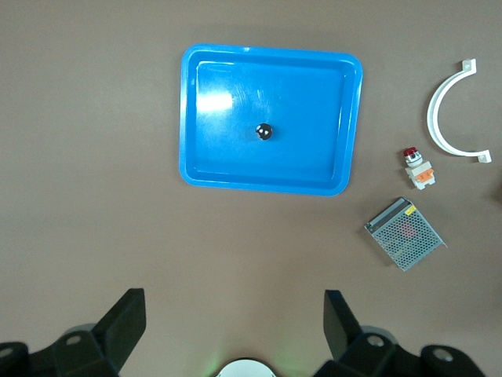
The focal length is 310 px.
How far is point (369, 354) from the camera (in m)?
0.098
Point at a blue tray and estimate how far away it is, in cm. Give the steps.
Position in the image: (296, 96)
Edges: (180, 113), (355, 125)
Size in pixels = √((355 - 180)² + (125 - 113)²) = 175 px
Actual size ≈ 33.1 cm
Distance from the camera = focal length × actual size / size in pixels = 310 × 33.1 / 175 = 58.6 cm
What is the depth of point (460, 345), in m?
0.695
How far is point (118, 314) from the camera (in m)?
0.124
